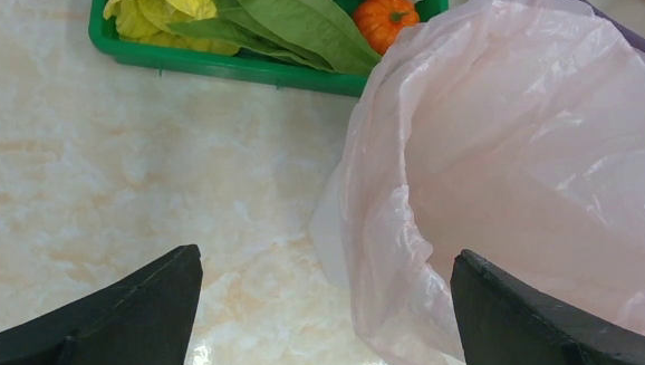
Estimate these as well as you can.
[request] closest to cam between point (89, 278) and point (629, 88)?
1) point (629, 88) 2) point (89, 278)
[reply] 1
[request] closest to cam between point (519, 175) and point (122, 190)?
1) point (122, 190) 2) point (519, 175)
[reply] 2
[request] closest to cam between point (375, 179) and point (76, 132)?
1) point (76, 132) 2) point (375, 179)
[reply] 2
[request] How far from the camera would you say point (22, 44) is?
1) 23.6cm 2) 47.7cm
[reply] 2
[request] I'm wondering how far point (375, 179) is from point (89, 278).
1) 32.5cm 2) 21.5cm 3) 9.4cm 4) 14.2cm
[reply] 1
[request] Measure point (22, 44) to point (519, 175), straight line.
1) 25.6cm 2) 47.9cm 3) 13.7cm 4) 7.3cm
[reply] 2
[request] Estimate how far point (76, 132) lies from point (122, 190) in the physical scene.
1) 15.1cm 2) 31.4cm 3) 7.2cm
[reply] 3
